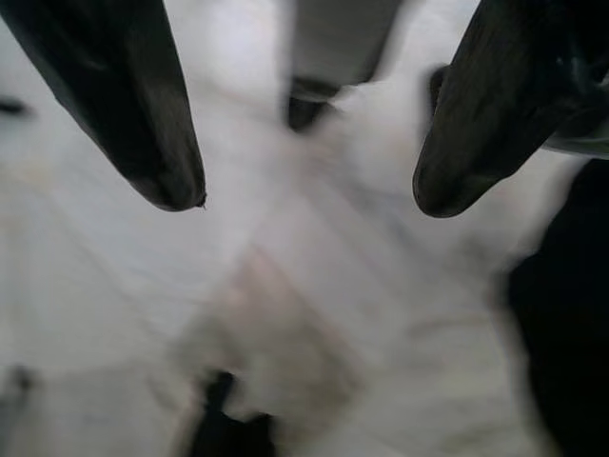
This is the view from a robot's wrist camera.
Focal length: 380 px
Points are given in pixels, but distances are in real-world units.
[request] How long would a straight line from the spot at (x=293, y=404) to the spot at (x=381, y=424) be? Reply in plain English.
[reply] Measured in 3D, the distance from the spot at (x=293, y=404) to the spot at (x=381, y=424) is 7.2in.
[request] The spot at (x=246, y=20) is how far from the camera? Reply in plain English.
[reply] Looking through the camera, the spot at (x=246, y=20) is about 22.6in away.
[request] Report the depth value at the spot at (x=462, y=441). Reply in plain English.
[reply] Along the camera's viewing axis, the spot at (x=462, y=441) is 29.8in out.
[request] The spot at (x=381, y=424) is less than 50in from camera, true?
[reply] yes
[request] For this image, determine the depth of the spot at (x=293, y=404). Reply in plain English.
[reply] From the viewpoint of this photo, the spot at (x=293, y=404) is 27.8in away.
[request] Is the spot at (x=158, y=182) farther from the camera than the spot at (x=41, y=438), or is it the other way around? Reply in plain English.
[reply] Of the spot at (x=158, y=182) and the spot at (x=41, y=438), the one farther from the camera is the spot at (x=41, y=438).
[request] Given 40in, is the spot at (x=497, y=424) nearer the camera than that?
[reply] yes
